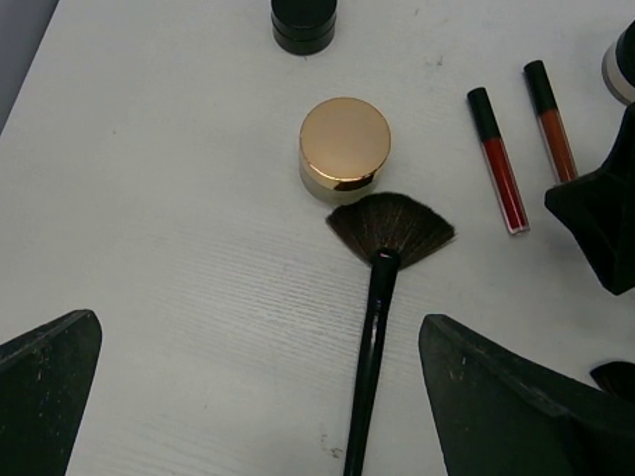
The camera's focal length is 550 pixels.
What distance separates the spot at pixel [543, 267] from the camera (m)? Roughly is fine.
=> 0.36
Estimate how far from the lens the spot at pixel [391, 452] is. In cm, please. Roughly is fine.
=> 33
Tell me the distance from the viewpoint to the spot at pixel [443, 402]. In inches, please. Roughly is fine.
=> 5
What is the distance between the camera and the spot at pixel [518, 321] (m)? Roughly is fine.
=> 0.35
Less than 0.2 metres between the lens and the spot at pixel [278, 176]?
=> No
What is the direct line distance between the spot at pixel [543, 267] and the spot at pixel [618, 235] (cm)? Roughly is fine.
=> 9
